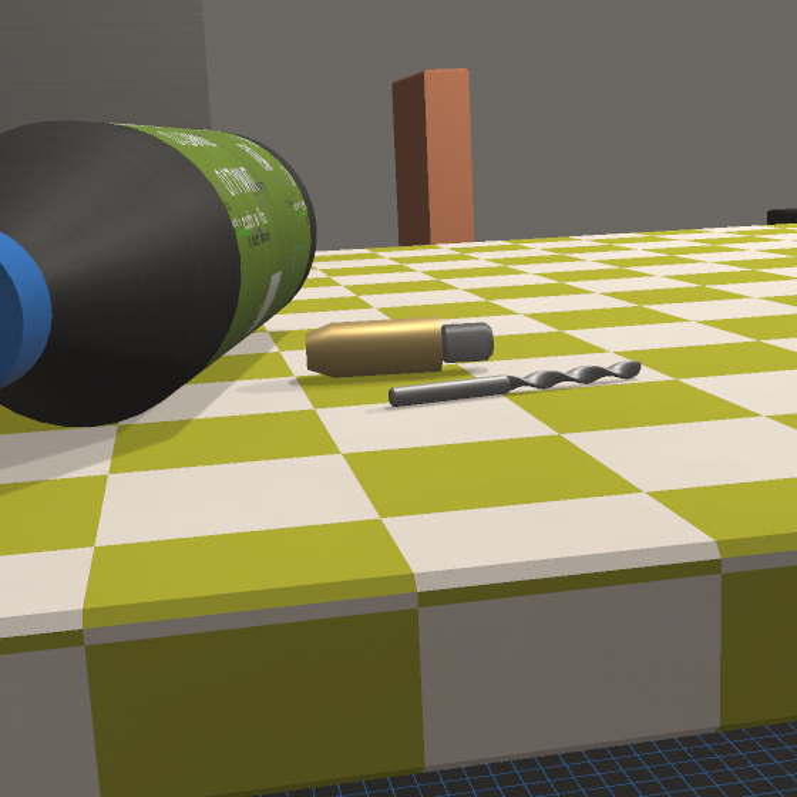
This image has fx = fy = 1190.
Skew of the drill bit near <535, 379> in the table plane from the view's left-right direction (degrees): 20
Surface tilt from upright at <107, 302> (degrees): 6
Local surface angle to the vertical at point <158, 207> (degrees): 27
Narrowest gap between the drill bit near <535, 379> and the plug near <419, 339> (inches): 1
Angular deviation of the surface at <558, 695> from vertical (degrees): 0
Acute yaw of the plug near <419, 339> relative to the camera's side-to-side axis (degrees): 5
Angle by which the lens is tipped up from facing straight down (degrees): 79
